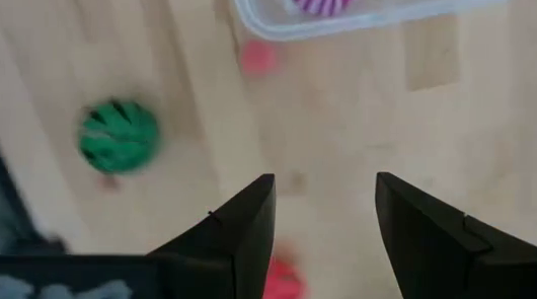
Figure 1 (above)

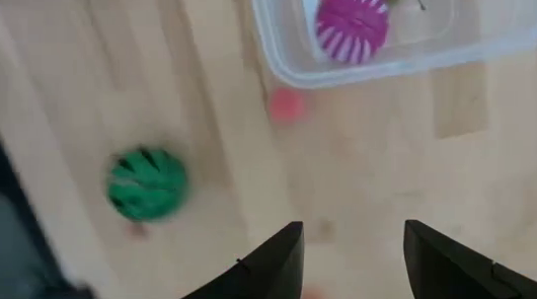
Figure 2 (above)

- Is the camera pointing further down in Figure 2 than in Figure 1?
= no
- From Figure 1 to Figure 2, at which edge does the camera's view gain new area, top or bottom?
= top
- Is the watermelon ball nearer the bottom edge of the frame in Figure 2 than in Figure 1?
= yes
